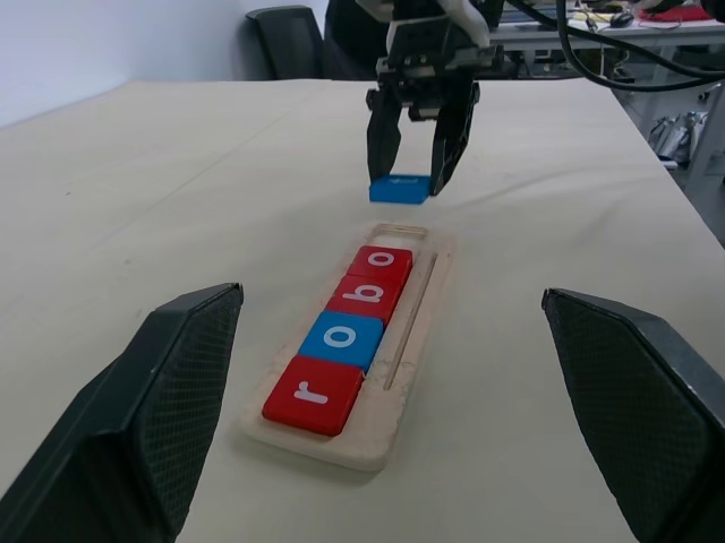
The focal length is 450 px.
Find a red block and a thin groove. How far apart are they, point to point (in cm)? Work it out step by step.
Red block: at (313, 396), depth ≈ 17.3 cm
Thin groove: at (428, 272), depth ≈ 25.1 cm
Difference in the image plane ≈ 7.4 cm
Depth difference = 25.1 - 17.3 = 7.8 cm
Straight-line distance = sqrt(difference in the image plane^2 + depth difference^2) = sqrt(7.4^2 + 7.8^2) = 10.8 cm
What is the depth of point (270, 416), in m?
0.170
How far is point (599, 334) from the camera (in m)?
0.081
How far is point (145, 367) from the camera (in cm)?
6.4
